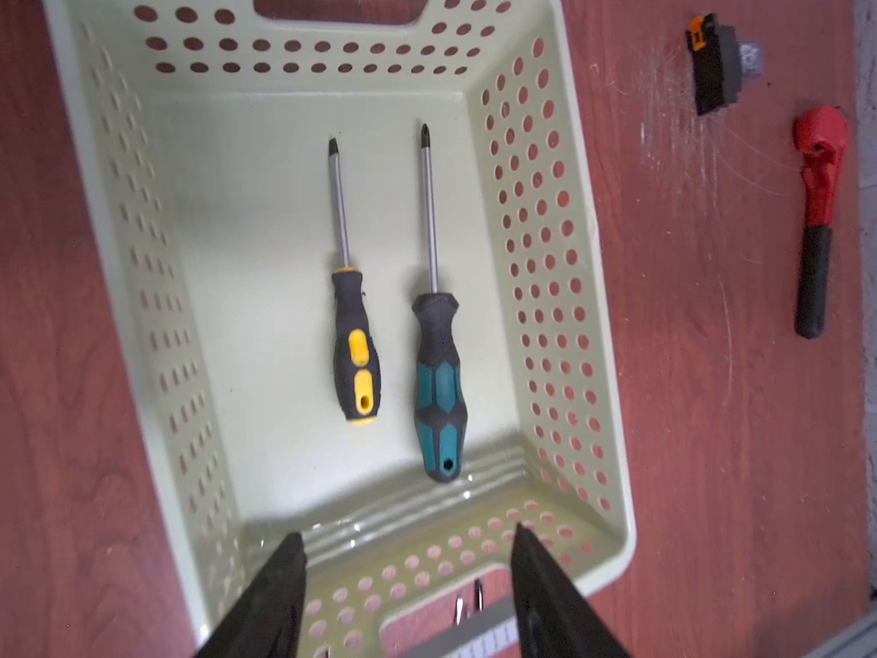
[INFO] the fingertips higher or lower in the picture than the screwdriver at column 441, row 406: lower
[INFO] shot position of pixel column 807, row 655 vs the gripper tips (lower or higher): lower
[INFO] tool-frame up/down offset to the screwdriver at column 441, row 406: down by 5.4 centimetres
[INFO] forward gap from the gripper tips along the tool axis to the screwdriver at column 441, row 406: 12.0 centimetres
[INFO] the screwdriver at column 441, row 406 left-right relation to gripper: right
